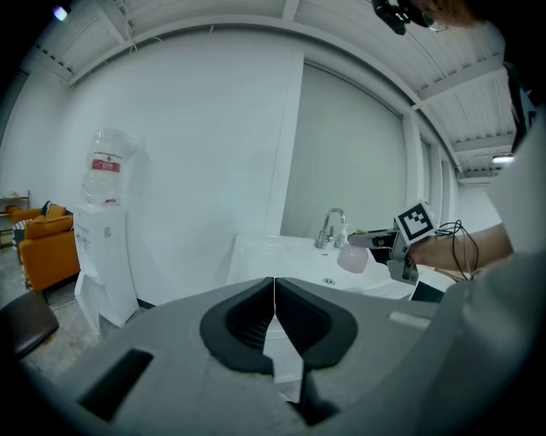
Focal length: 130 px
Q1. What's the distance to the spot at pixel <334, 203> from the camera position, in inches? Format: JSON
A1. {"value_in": 39.2}

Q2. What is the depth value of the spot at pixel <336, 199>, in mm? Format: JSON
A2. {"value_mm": 996}

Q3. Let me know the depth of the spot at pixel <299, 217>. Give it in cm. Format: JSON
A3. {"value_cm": 95.4}

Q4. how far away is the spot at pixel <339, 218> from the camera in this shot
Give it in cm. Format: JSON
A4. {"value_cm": 101.4}

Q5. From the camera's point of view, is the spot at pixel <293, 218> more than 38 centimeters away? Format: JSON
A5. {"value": true}

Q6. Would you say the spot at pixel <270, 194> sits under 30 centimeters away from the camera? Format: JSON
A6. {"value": false}

